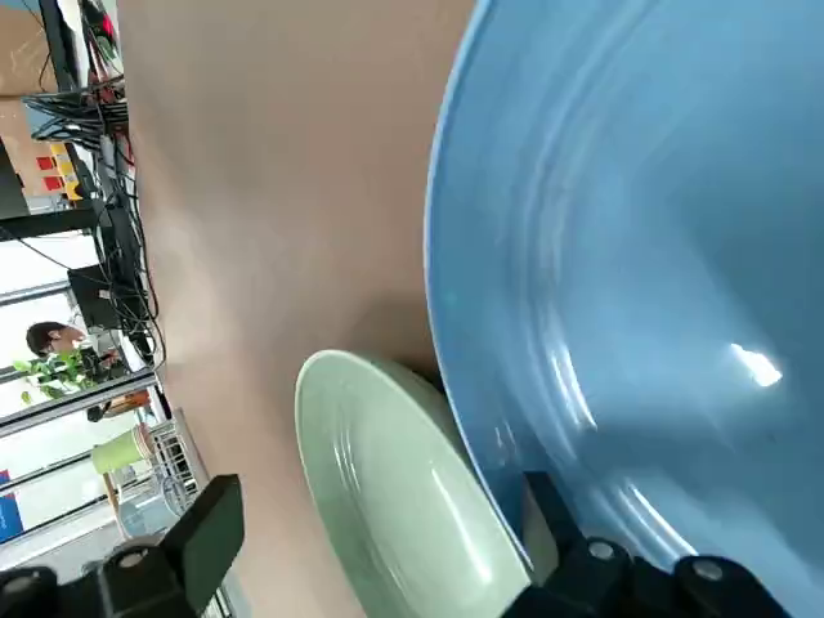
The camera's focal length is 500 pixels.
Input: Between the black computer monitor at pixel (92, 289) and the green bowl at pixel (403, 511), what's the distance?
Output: About 1.010 m.
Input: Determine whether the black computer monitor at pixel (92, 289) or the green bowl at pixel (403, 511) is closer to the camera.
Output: The green bowl.
